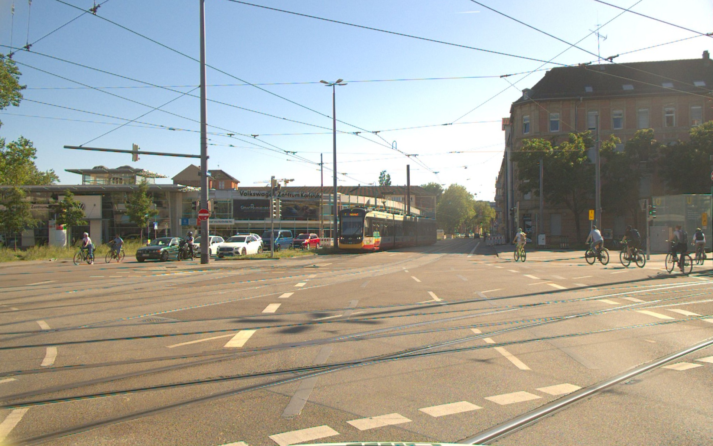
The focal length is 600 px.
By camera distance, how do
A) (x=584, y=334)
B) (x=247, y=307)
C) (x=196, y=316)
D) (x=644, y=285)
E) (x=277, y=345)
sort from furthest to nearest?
(x=644, y=285), (x=247, y=307), (x=196, y=316), (x=584, y=334), (x=277, y=345)

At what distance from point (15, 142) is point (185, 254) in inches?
1166

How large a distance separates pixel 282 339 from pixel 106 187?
72396 millimetres

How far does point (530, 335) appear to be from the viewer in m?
8.70

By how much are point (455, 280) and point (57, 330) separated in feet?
37.0

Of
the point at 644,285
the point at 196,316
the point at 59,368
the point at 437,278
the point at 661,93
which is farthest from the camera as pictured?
the point at 661,93

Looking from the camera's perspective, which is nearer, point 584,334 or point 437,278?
point 584,334

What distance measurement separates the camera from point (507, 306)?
1231 cm

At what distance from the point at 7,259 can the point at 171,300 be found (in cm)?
3007

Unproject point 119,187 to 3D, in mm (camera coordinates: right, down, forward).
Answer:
(-30175, -3736, 74351)

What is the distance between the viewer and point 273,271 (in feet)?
79.6

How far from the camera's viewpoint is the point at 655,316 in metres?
10.5

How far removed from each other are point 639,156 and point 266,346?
191 feet

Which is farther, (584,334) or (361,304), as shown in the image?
(361,304)

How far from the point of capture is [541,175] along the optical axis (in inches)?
2304

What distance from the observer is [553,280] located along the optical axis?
58.8 feet

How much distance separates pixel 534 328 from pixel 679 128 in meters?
63.7

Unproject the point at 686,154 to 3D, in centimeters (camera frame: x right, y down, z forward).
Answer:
(2920, -557, 5396)

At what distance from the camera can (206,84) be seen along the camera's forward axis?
103 feet

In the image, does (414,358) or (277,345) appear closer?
(414,358)

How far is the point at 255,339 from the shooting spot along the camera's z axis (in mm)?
8446

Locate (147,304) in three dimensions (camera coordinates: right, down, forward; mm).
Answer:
(-4576, 1737, 12791)

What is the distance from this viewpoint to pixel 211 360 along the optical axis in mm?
7320
